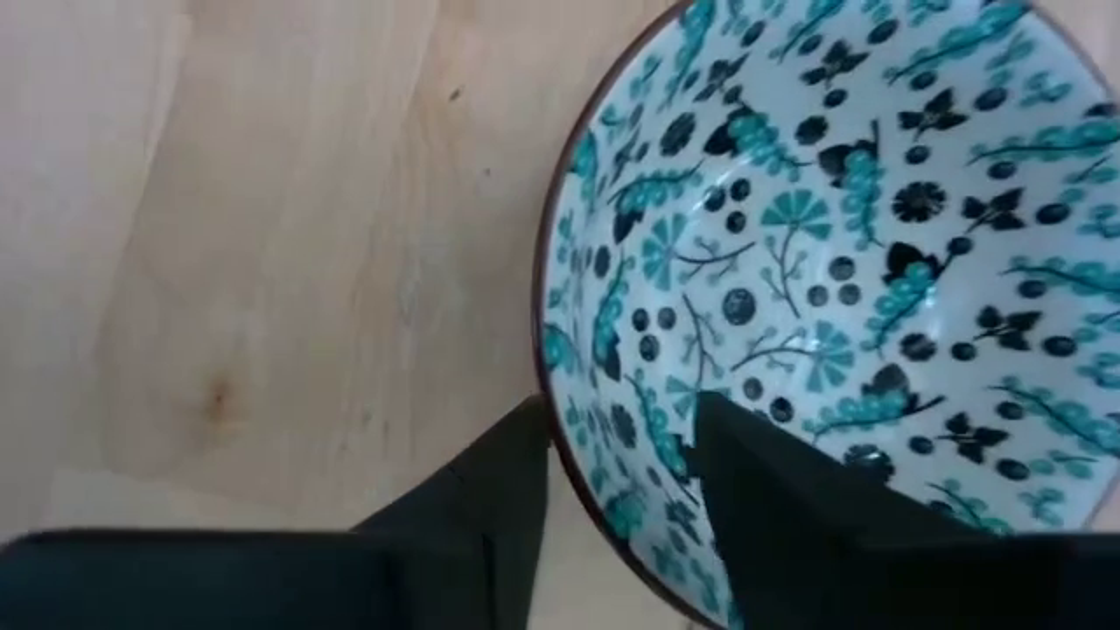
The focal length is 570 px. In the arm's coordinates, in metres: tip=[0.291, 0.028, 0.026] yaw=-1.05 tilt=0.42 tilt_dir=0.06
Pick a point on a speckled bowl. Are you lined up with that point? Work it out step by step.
Speckled bowl: at (830, 228)
Going straight down, the gripper lands at: (617, 415)
Error right in the image ~ 0.052 m
Error up in the image ~ 0.040 m
Image right, in the arm's axes = (cos(yaw), sin(yaw)) = (cos(-1.05), sin(-1.05)) = (0.498, -0.867)
Image up, in the arm's axes = (-sin(yaw), cos(yaw)) = (0.867, 0.498)
Move = error right * image right + error up * image up = 0.052 * (0.498, -0.867) + 0.040 * (0.867, 0.498) = (0.061, -0.025) m
New position = tip + move = (0.291, 0.028) + (0.061, -0.025) = (0.352, 0.003) m
Length of the move = sqrt(0.061**2 + (-0.025)**2) = 0.066 m
Lined up (within 0.02 m)? 0.066 >= 0.02, so no
